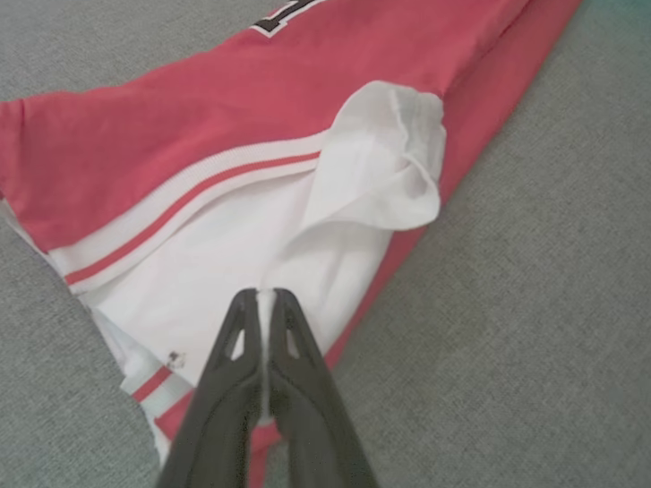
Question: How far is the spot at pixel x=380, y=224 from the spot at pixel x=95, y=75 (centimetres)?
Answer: Around 17.6 centimetres.

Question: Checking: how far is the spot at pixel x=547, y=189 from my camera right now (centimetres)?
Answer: Around 22.0 centimetres.

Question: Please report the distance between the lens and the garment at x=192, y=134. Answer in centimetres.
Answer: Around 17.0 centimetres.

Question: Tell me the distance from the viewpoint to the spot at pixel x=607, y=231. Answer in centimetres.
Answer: Around 21.7 centimetres.

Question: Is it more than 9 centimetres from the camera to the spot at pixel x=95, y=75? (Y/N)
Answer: Y.

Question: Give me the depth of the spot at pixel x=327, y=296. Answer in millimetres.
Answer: Around 112 millimetres.

